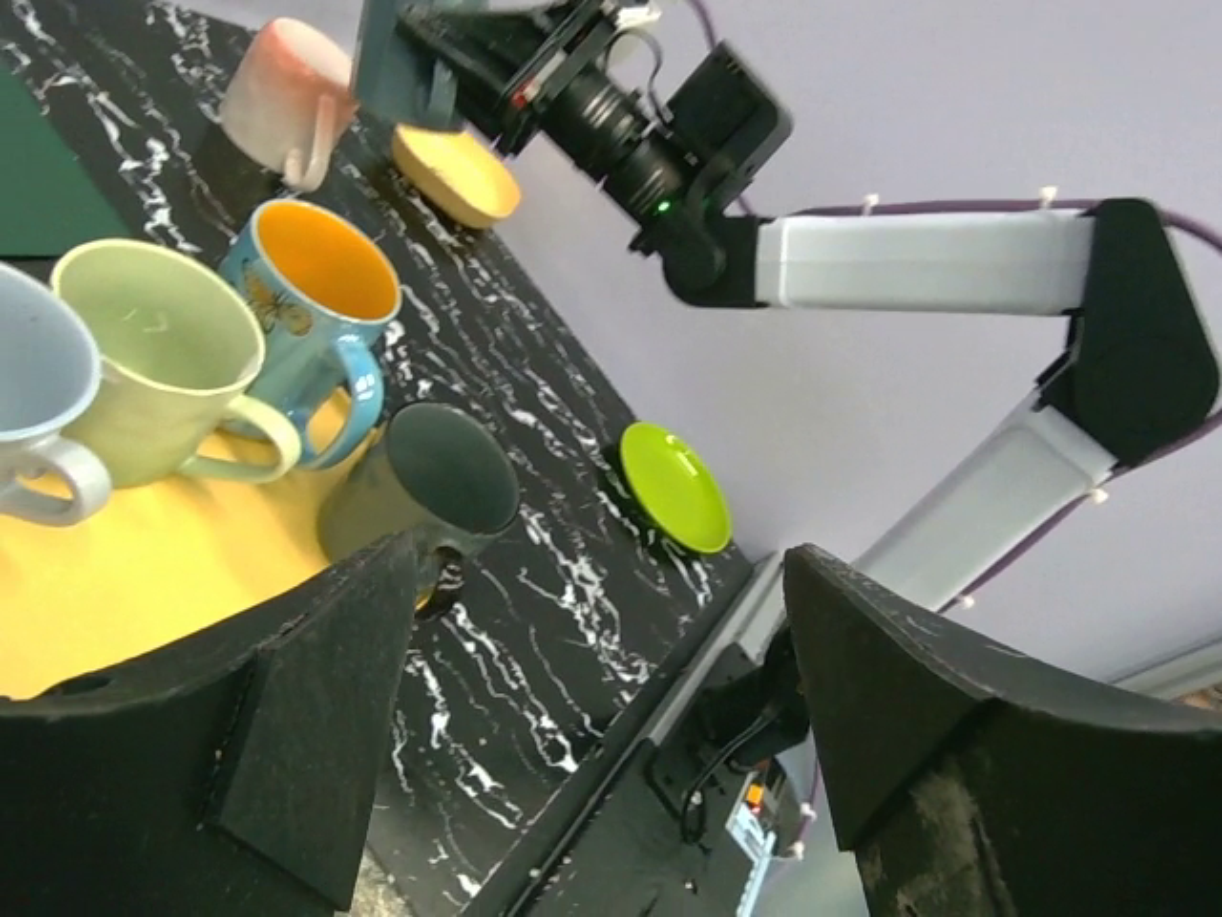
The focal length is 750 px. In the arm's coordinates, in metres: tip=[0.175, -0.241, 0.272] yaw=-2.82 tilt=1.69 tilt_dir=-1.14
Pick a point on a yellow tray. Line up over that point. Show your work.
Yellow tray: pixel (180, 553)
Where the gripper would land: (140, 912)
Gap right in the picture ≈ -0.053 m, after correcting for the viewing angle (in raw pixels, the point is right of the landing spot)
Gap up in the picture ≈ 0.148 m
Picture right, in the arm's axes = (cos(yaw), sin(yaw)) = (cos(-2.82), sin(-2.82)) = (-0.949, -0.316)
Picture up, in the arm's axes = (-sin(yaw), cos(yaw)) = (0.316, -0.949)
Move = gap right * picture right + gap up * picture up = -0.053 * (-0.949, -0.316) + 0.148 * (0.316, -0.949) = (0.097, -0.124) m
New position = tip + move = (0.175, -0.241) + (0.097, -0.124) = (0.272, -0.365) m
Distance to move = sqrt(0.097^2 + (-0.124)^2) = 0.157 m
Lined up before moving (within 0.02 m)? 0.157 >= 0.02, so no
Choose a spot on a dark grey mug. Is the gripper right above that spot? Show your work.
Dark grey mug: pixel (434, 478)
Where the gripper would land: (140, 912)
Gap right in the picture ≈ 0.041 m
Gap up in the picture ≈ 0.228 m
Picture right, in the arm's axes = (cos(yaw), sin(yaw)) = (cos(-2.82), sin(-2.82)) = (-0.949, -0.316)
Picture up, in the arm's axes = (-sin(yaw), cos(yaw)) = (0.316, -0.949)
Move = gap right * picture right + gap up * picture up = 0.041 * (-0.949, -0.316) + 0.228 * (0.316, -0.949) = (0.033, -0.229) m
New position = tip + move = (0.175, -0.241) + (0.033, -0.229) = (0.208, -0.470) m
Distance to move = sqrt(0.033^2 + (-0.229)^2) = 0.231 m
Lined up (within 0.02 m)? 0.231 >= 0.02, so no
